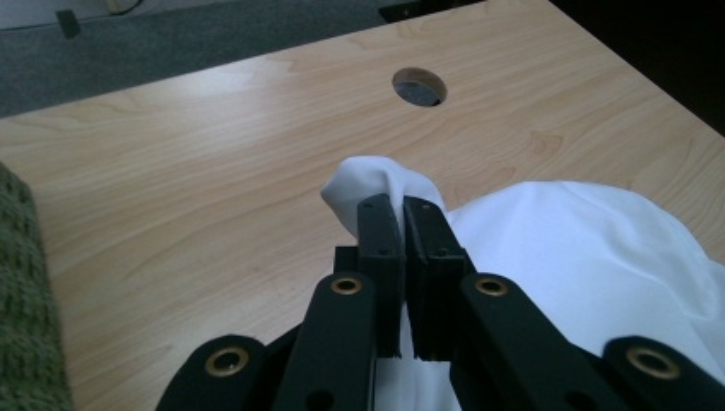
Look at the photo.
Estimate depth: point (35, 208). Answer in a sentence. Point (35, 208) lies at roughly 211 mm from the camera.
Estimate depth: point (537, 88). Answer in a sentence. Point (537, 88) lies at roughly 351 mm from the camera.
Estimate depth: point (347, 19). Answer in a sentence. Point (347, 19) lies at roughly 1421 mm from the camera.
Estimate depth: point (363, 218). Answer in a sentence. Point (363, 218) lies at roughly 91 mm from the camera.
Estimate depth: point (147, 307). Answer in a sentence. Point (147, 307) lies at roughly 195 mm from the camera.
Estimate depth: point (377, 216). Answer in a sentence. Point (377, 216) lies at roughly 92 mm from the camera.
